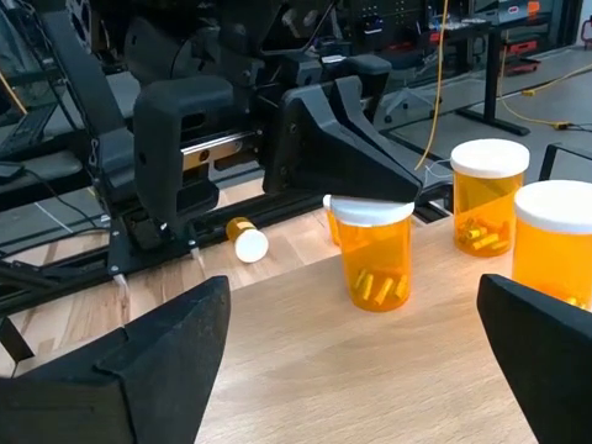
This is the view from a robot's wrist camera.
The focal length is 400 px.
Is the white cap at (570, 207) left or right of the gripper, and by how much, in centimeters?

Right 10.3 centimeters

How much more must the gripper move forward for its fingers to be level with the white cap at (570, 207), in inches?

~3.1 inches

